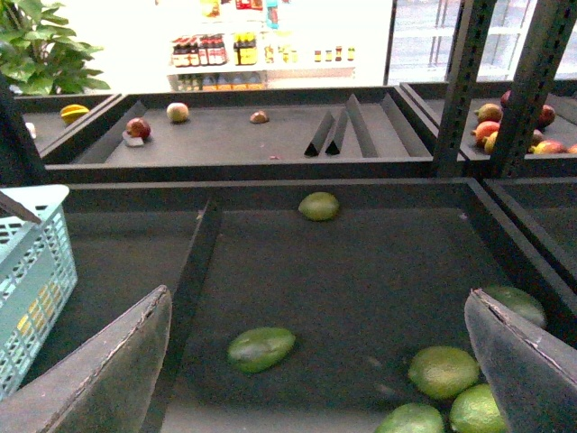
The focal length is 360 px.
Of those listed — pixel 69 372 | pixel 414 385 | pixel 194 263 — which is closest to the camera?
pixel 69 372

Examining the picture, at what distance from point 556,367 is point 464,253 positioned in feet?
2.448

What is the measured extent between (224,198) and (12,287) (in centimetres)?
48.0

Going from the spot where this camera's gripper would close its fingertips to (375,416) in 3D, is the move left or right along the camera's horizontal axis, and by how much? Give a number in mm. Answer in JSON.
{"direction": "right", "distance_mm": 107}

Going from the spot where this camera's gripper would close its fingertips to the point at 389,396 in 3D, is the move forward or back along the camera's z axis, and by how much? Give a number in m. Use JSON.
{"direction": "forward", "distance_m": 0.392}

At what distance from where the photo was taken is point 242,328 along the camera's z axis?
0.600 m

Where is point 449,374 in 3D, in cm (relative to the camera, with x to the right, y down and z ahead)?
(20.4, 19.6, 45.3)

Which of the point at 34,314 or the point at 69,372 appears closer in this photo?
the point at 69,372

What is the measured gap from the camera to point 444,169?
0.942 m

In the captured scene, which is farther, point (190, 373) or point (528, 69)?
point (528, 69)

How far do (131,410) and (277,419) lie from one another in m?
0.452

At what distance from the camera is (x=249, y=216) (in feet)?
2.874

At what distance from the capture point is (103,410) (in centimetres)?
6.9

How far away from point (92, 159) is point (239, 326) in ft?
2.799

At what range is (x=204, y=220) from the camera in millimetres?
787

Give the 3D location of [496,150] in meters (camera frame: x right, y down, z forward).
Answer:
(0.522, -0.178, 0.897)

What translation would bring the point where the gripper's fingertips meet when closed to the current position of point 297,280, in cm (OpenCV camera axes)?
(1.0, 9.3, 60.1)

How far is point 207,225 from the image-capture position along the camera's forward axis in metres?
0.794

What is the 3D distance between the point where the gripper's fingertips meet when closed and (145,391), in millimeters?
48

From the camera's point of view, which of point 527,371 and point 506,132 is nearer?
point 527,371

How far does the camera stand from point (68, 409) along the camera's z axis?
0.198 ft

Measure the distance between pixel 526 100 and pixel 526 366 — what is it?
2.914ft

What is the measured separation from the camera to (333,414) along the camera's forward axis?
477 millimetres

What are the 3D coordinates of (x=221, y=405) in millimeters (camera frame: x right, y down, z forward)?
(-93, 254, 491)

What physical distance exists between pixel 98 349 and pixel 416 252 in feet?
2.454

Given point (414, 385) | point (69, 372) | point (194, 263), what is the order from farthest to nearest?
point (194, 263)
point (414, 385)
point (69, 372)

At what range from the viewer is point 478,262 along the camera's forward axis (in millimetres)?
720
